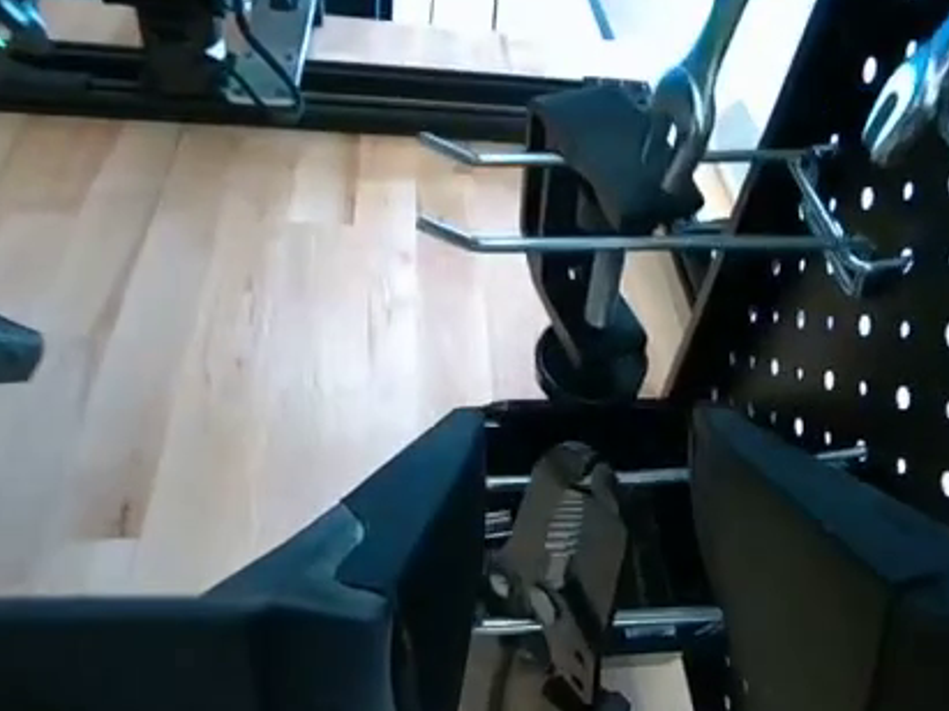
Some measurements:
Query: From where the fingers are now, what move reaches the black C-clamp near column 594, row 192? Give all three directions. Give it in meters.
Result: 0.009 m right, 0.013 m up and 0.110 m forward.
